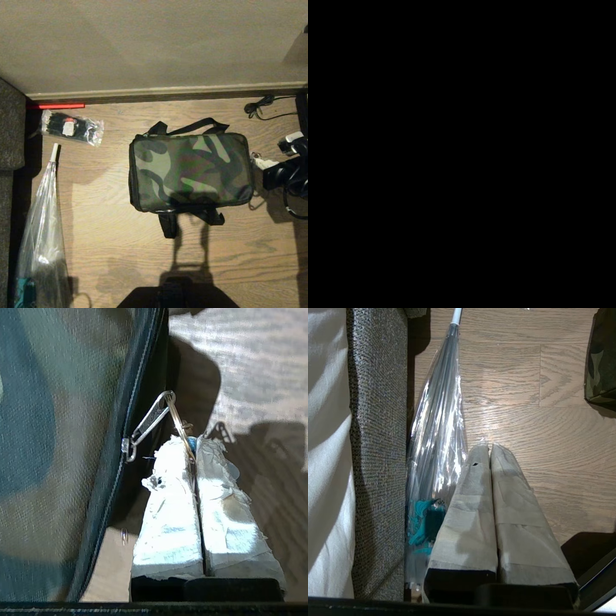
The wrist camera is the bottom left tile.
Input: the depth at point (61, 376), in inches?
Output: It's roughly 4.6 in from the lens.
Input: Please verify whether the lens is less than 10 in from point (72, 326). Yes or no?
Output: Yes.
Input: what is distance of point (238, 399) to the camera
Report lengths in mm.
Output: Estimated at 276 mm.
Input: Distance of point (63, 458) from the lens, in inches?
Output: 4.9 in from the camera.
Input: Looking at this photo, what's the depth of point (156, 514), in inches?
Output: That's 3.3 in.
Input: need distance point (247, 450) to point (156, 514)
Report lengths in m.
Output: Estimated: 0.219 m.
